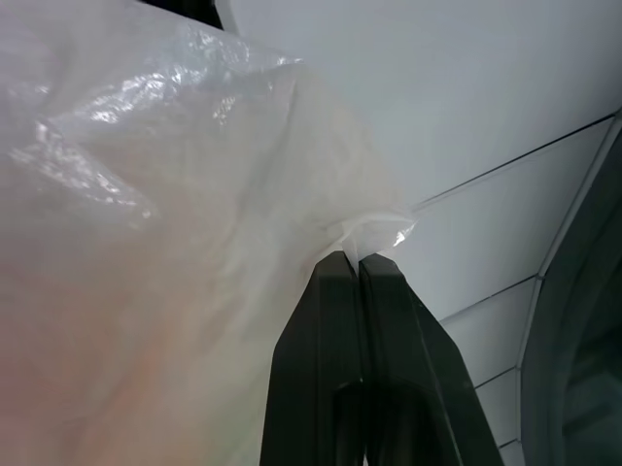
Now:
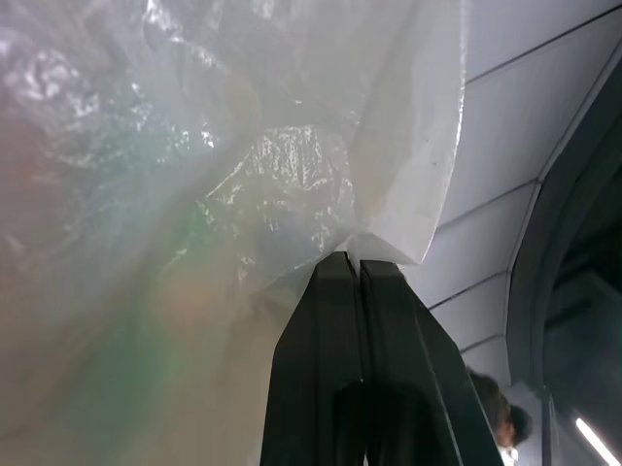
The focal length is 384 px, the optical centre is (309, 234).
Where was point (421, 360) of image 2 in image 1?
on the gripper
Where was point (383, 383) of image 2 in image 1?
on the gripper
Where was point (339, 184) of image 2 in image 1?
hidden
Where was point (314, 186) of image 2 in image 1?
hidden
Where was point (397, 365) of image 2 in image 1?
on the gripper
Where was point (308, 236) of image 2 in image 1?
hidden
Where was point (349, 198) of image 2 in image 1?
hidden
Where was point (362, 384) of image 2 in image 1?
on the gripper
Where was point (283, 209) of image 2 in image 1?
hidden
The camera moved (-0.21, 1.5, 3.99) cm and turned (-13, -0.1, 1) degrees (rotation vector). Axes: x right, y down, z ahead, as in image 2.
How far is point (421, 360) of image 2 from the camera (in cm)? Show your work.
Match in image 1: it moves with the camera, so can't triangulate
Depth ≈ 6.2 cm
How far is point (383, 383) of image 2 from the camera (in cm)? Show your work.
Match in image 1: it moves with the camera, so can't triangulate
Depth ≈ 5.9 cm
